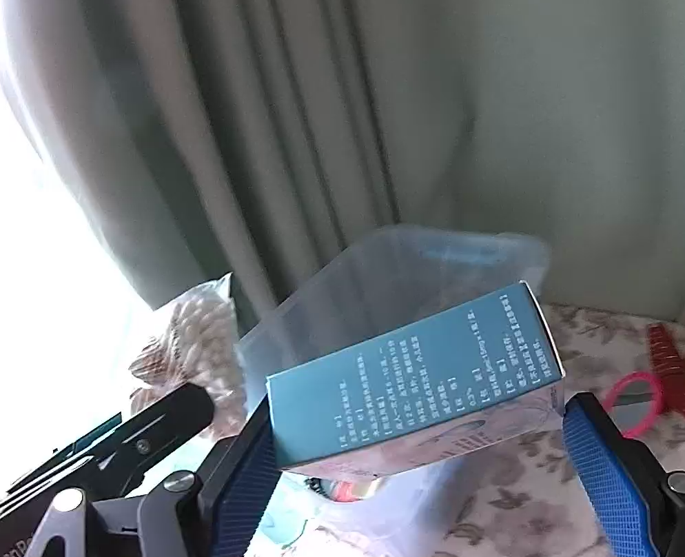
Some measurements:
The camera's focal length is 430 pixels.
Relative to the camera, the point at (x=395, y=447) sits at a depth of 10 centimetres.
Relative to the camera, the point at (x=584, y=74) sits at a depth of 30 centimetres.
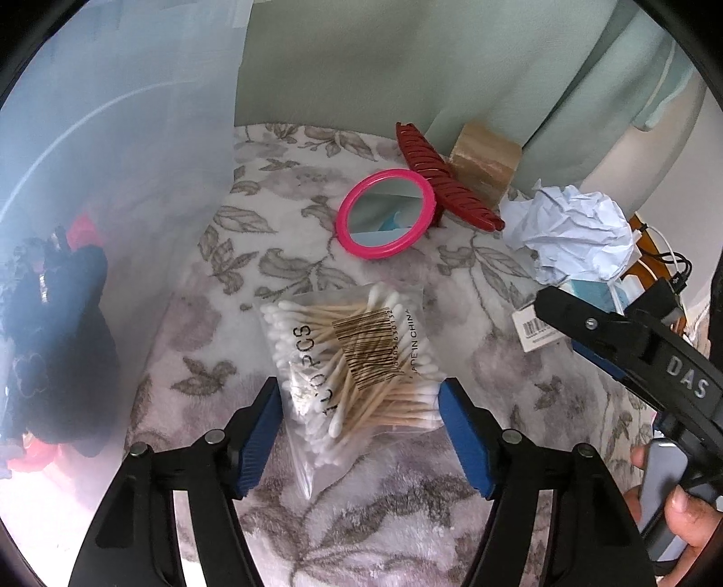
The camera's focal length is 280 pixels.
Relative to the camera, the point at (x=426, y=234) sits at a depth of 21 centimetres.
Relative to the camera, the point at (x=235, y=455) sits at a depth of 7 centimetres.
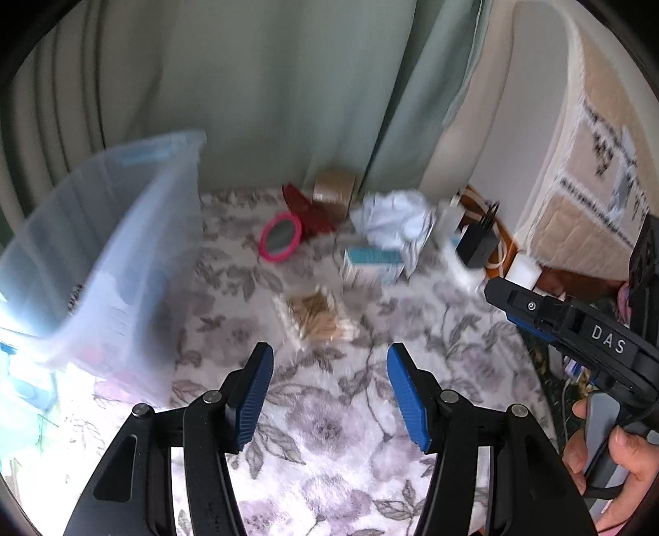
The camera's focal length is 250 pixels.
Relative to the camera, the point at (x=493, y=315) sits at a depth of 34 centimetres.
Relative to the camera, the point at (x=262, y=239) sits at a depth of 35 centimetres.
